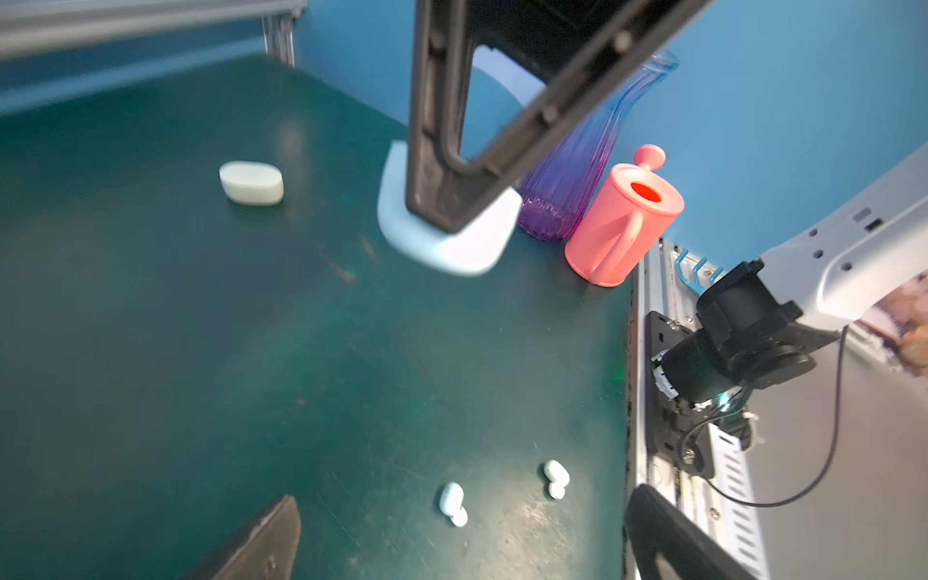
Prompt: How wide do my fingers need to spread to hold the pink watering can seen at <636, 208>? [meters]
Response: Around 0.091 m.

